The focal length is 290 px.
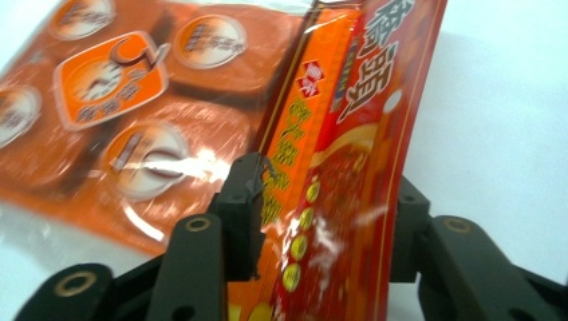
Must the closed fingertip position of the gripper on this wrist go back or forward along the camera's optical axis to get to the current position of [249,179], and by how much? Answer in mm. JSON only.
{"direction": "back", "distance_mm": 27}

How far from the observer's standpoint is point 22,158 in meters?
0.138

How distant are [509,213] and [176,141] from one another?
14.4cm

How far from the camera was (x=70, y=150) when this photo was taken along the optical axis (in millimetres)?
135

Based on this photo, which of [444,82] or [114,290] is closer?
[114,290]

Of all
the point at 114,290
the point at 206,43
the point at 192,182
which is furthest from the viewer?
the point at 206,43

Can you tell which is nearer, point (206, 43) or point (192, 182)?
point (192, 182)

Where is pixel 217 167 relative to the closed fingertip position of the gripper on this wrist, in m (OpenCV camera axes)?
(-0.037, -0.003, 0.012)

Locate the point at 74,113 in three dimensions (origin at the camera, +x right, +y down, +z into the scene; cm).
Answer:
(-10.0, -2.3, 13.9)

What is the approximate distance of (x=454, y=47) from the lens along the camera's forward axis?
0.510ft

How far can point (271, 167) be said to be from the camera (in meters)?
0.124

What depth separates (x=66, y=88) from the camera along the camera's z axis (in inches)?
5.67

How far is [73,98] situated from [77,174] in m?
0.039

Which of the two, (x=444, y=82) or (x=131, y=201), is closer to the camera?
(x=131, y=201)

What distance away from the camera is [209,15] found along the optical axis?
154mm

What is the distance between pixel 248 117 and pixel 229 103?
0.037 feet

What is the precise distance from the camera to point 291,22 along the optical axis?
153 millimetres

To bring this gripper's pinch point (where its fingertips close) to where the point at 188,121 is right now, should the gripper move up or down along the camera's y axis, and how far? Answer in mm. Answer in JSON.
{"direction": "up", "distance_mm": 24}

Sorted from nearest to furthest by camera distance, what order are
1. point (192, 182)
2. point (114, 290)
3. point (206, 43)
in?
point (114, 290) < point (192, 182) < point (206, 43)

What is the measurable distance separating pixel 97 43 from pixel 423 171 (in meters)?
0.177

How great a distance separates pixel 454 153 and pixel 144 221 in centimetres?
14.1

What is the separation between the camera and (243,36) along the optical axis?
0.149 metres

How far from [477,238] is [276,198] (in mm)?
72

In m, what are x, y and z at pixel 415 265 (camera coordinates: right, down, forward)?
(0.034, 0.027, 0.075)

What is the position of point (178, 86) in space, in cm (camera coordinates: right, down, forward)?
(-5.0, -3.5, 13.8)

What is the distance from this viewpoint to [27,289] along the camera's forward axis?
0.433 feet

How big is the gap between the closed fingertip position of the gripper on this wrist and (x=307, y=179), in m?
0.010
